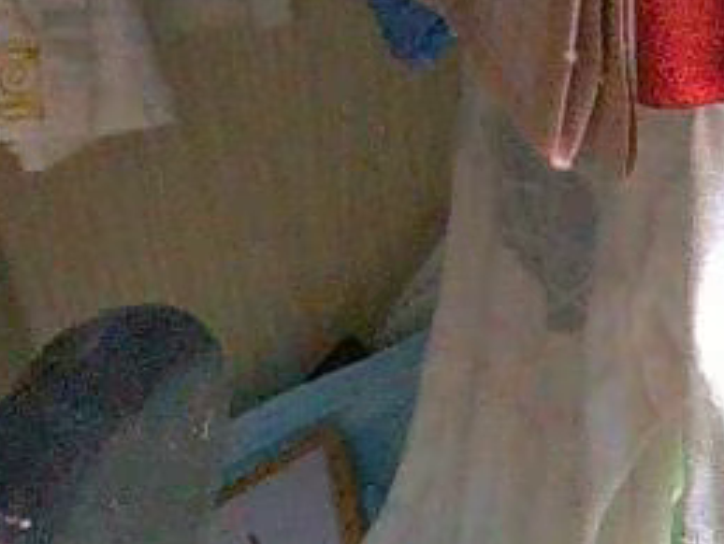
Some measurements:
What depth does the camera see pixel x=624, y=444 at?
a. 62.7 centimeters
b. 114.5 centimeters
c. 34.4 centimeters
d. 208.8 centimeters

c

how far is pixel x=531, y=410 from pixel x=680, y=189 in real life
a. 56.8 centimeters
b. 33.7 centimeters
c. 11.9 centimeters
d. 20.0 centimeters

d

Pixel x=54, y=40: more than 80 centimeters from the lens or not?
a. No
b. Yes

a

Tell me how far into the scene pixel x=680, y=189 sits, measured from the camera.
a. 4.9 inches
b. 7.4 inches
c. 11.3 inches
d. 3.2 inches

c

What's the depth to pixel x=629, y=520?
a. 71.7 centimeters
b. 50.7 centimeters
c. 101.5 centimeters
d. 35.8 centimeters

d

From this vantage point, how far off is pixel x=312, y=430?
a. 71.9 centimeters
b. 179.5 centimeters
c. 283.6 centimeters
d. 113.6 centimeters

a

